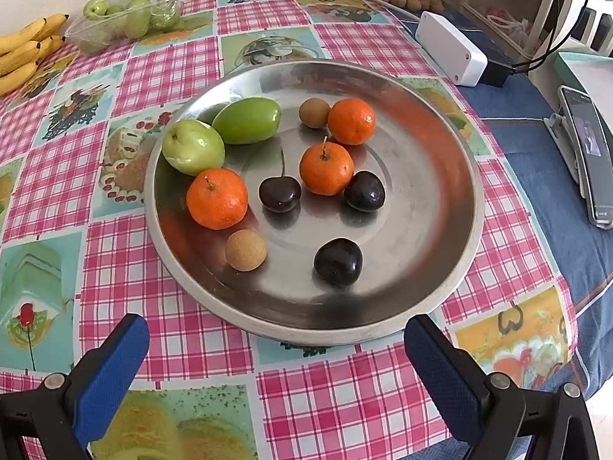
Operator: In this photo, which way should my eyes move to go from the small tan fruit seen at column 247, row 248 to the dark cherry seen at column 340, row 259, right or left?
Robot: right
Operator: Which sits closer to the frame's right border: the dark cherry seen at column 340, row 259 or the small tan fruit seen at column 247, row 248?
Robot: the dark cherry
